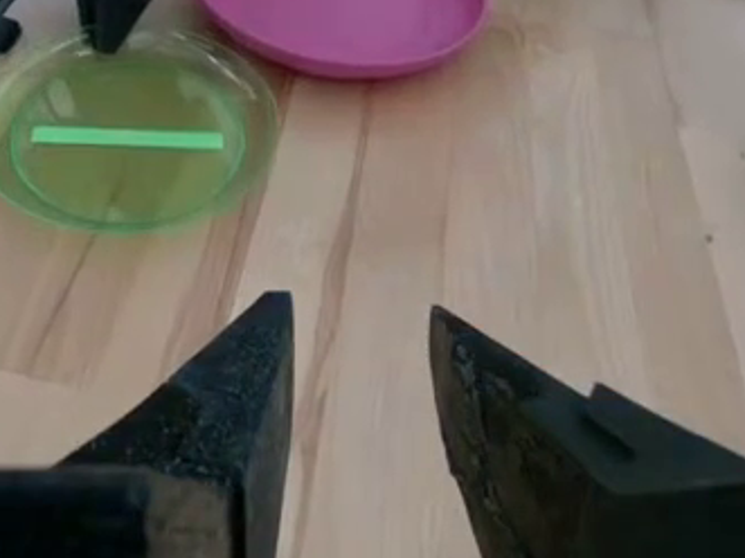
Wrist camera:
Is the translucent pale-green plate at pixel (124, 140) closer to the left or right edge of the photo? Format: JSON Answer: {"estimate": "left"}
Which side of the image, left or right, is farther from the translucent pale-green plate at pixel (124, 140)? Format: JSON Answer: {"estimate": "right"}
